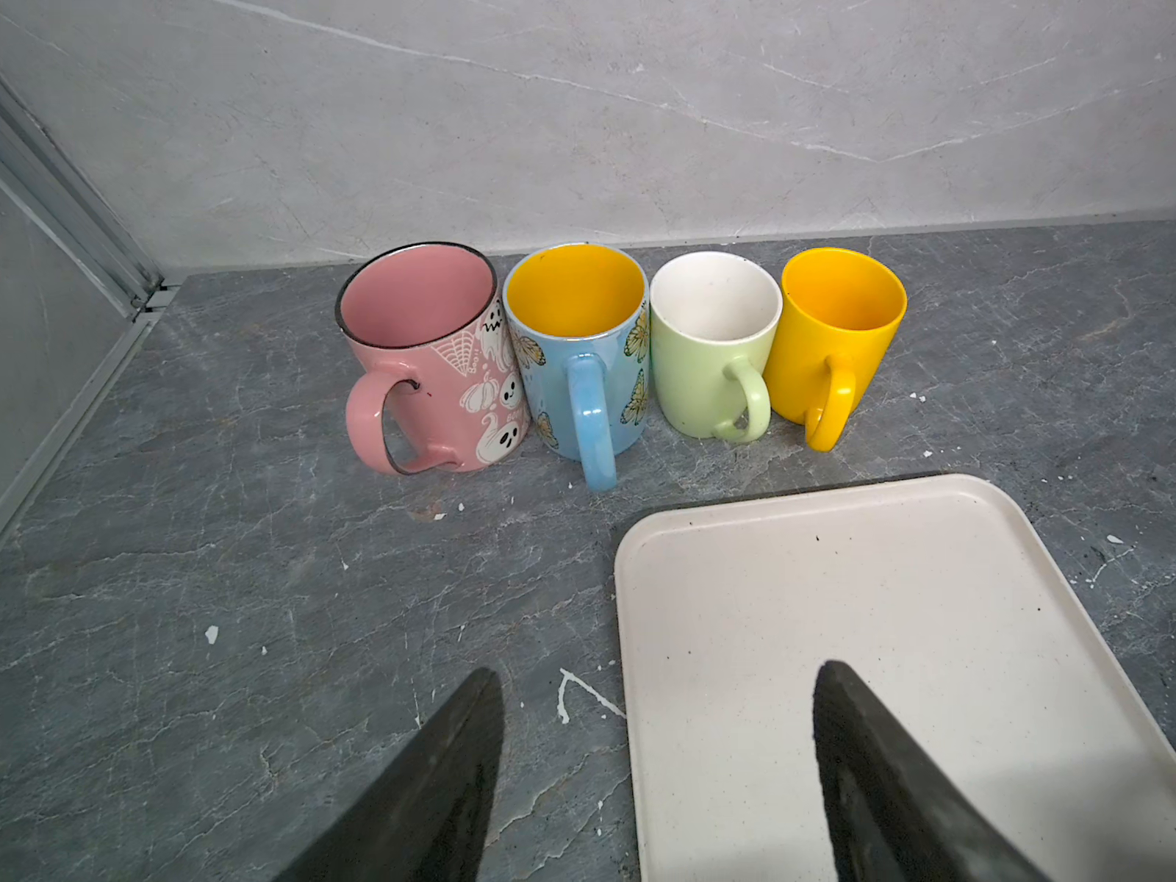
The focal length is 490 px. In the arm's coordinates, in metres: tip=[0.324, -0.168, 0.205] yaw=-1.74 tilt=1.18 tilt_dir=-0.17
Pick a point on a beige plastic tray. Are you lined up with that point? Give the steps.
Beige plastic tray: at (907, 580)
Where the gripper would land if lowered straight down: (647, 809)
Gap right in the image ≈ 0.160 m
Gap up in the image ≈ 0.107 m
Image right, in the arm's axes = (cos(yaw), sin(yaw)) = (cos(-1.74), sin(-1.74)) = (-0.168, -0.986)
Image up, in the arm's axes = (-sin(yaw), cos(yaw)) = (0.986, -0.168)
Move = gap right × image right + gap up × image up = 0.160 × (-0.168, -0.986) + 0.107 × (0.986, -0.168) = (0.079, -0.176) m
Target = tip + move = (0.324, -0.168) + (0.079, -0.176) = (0.403, -0.344) m
Distance to move = √(0.079² + (-0.176)²) = 0.193 m
Lined up (within 0.02 m)? 0.193 ≥ 0.02, so no
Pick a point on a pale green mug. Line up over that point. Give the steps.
Pale green mug: at (716, 298)
Where the gripper would land if lowered straight down: (647, 809)
Gap right in the image ≈ 0.045 m
Gap up in the image ≈ 0.261 m
Image right, in the arm's axes = (cos(yaw), sin(yaw)) = (cos(-1.74), sin(-1.74)) = (-0.168, -0.986)
Image up, in the arm's axes = (-sin(yaw), cos(yaw)) = (0.986, -0.168)
Move = gap right × image right + gap up × image up = 0.045 × (-0.168, -0.986) + 0.261 × (0.986, -0.168) = (0.250, -0.088) m
Target = tip + move = (0.324, -0.168) + (0.250, -0.088) = (0.574, -0.256) m
Distance to move = √(0.250² + (-0.088)²) = 0.265 m
Already lined up (within 0.02 m)? 0.265 ≥ 0.02, so no
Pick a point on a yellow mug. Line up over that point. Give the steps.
Yellow mug: at (844, 298)
Where the gripper would land if lowered straight down: (647, 809)
Gap right in the image ≈ 0.140 m
Gap up in the image ≈ 0.273 m
Image right, in the arm's axes = (cos(yaw), sin(yaw)) = (cos(-1.74), sin(-1.74)) = (-0.168, -0.986)
Image up, in the arm's axes = (-sin(yaw), cos(yaw)) = (0.986, -0.168)
Move = gap right × image right + gap up × image up = 0.140 × (-0.168, -0.986) + 0.273 × (0.986, -0.168) = (0.246, -0.184) m
Target = tip + move = (0.324, -0.168) + (0.246, -0.184) = (0.570, -0.352) m
Distance to move = √(0.246² + (-0.184)²) = 0.307 m
Already lined up (within 0.02 m)? 0.307 ≥ 0.02, so no
